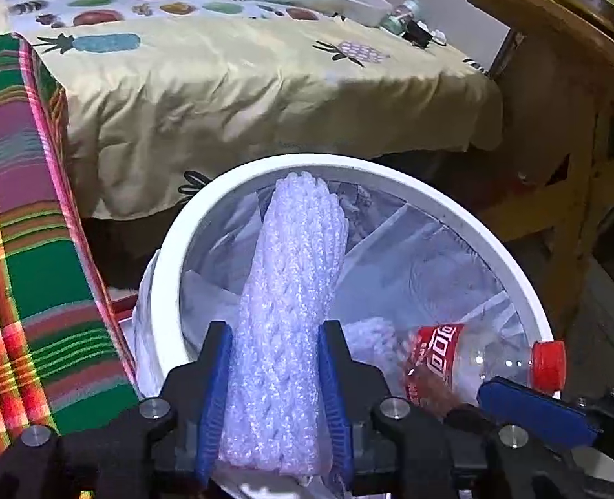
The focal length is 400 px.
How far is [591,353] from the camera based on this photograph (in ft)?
2.633

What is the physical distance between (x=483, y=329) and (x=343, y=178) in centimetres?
14.0

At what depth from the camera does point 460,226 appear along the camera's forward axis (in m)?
0.278

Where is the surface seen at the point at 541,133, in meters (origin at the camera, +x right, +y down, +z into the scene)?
(0.624, -0.294, 0.886)

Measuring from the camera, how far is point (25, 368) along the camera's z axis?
0.122m

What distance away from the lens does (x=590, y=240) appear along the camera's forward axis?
0.801m

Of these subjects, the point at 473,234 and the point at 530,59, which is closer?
the point at 473,234

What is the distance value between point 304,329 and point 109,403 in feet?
0.270

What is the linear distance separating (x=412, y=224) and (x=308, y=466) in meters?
0.227

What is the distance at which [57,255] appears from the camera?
16.0cm

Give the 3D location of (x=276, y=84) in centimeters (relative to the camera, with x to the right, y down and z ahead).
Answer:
(-4.3, -24.1, 55.0)

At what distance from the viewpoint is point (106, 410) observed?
12.6cm

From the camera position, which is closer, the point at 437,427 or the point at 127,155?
the point at 437,427

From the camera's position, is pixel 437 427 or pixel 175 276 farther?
pixel 175 276

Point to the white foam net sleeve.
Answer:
(284, 326)

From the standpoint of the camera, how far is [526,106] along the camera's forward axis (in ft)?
2.947

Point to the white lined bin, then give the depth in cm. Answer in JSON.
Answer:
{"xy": [536, 313], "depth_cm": 23.3}

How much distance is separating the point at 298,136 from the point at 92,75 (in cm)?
33.4

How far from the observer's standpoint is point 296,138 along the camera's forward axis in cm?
62.3
